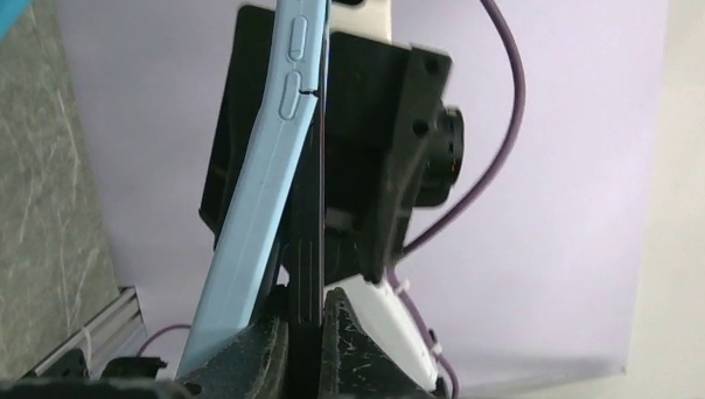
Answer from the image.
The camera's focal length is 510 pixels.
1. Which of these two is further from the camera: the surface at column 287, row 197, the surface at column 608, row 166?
the surface at column 608, row 166
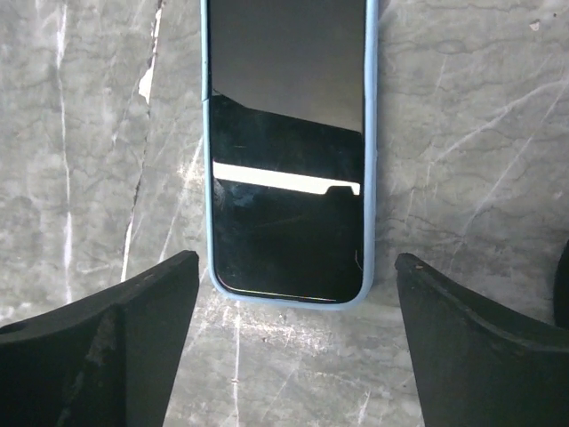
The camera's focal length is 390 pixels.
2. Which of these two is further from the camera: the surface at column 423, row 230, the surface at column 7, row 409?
the surface at column 423, row 230
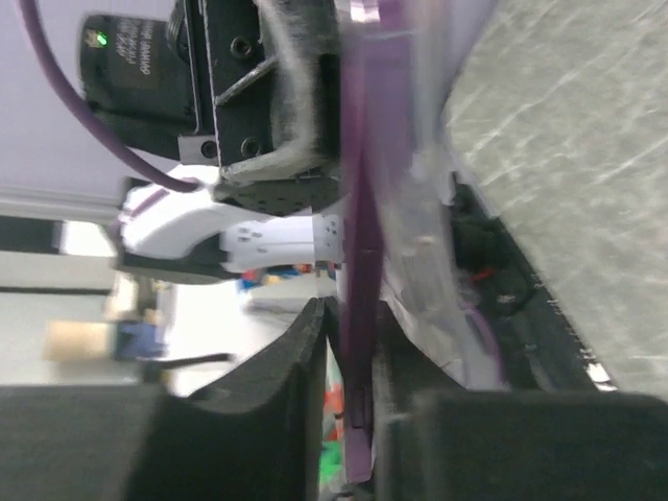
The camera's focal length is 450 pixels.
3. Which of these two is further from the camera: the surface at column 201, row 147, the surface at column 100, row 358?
the surface at column 100, row 358
